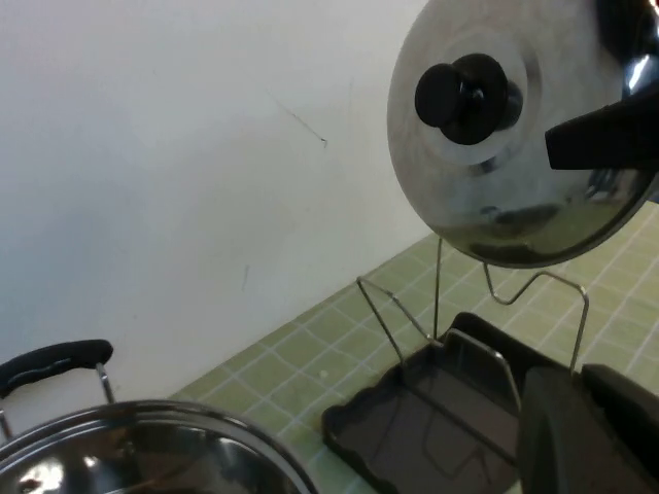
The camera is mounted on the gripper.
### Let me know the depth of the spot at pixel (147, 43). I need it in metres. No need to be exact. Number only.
0.40

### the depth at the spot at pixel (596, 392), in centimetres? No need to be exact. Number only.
10

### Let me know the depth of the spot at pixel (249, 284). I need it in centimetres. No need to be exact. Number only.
59

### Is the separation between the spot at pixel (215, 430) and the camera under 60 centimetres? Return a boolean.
true

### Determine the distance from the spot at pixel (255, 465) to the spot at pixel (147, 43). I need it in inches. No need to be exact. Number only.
11

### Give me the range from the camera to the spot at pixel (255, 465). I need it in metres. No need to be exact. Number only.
0.40

